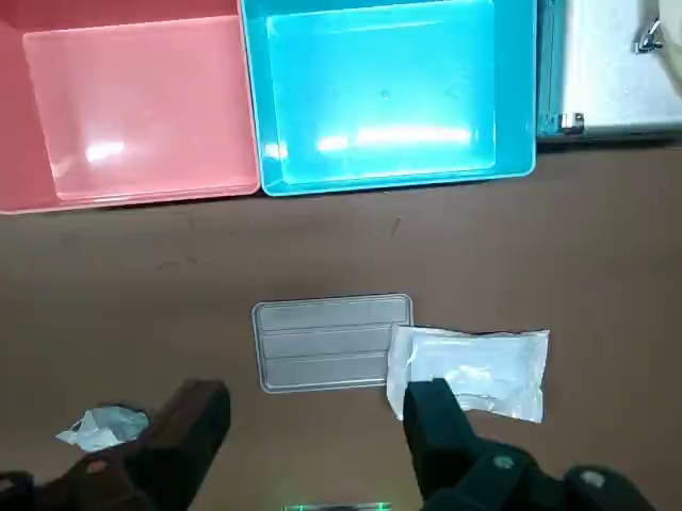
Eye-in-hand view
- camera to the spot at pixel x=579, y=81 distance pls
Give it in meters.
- I'd estimate 0.420 meters.
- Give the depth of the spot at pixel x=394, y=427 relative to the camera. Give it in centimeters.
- Maybe 65.5 centimeters.
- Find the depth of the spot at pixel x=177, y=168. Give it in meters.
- It's 0.575 meters away.
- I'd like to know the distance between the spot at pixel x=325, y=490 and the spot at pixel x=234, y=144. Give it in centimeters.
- That's roughly 56.6 centimeters.
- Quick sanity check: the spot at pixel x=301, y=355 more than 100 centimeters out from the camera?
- no
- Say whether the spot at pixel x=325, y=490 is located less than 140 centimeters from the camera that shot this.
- yes
